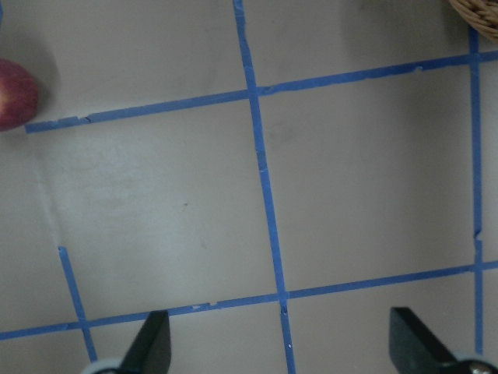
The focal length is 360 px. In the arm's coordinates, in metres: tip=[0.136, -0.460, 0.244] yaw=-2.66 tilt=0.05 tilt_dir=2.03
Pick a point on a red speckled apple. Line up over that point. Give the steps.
Red speckled apple: pixel (18, 85)
Where the gripper would land: (261, 202)
Offset right in the picture: about -0.231 m
Offset up in the picture: about 0.130 m
Picture right, in the arm's axes = (cos(yaw), sin(yaw)) = (cos(-2.66), sin(-2.66)) = (-0.886, -0.463)
Picture up, in the arm's axes = (-sin(yaw), cos(yaw)) = (0.463, -0.886)
Move = offset right * picture right + offset up * picture up = -0.231 * (-0.886, -0.463) + 0.130 * (0.463, -0.886) = (0.265, -0.008) m
New position = tip + move = (0.136, -0.460) + (0.265, -0.008) = (0.401, -0.468) m
Length of the move = sqrt(0.265^2 + (-0.008)^2) = 0.265 m
Already lined up (within 0.02 m)? 0.265 >= 0.02, so no
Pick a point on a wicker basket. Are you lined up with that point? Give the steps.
Wicker basket: pixel (479, 13)
Where the gripper would land: (261, 202)
Offset right in the picture: about 0.187 m
Offset up in the picture: about 0.176 m
Picture right, in the arm's axes = (cos(yaw), sin(yaw)) = (cos(-2.66), sin(-2.66)) = (-0.886, -0.463)
Picture up, in the arm's axes = (-sin(yaw), cos(yaw)) = (0.463, -0.886)
Move = offset right * picture right + offset up * picture up = 0.187 * (-0.886, -0.463) + 0.176 * (0.463, -0.886) = (-0.084, -0.243) m
New position = tip + move = (0.136, -0.460) + (-0.084, -0.243) = (0.052, -0.703) m
Length of the move = sqrt((-0.084)^2 + (-0.243)^2) = 0.257 m
Lined up (within 0.02 m)? 0.257 >= 0.02, so no
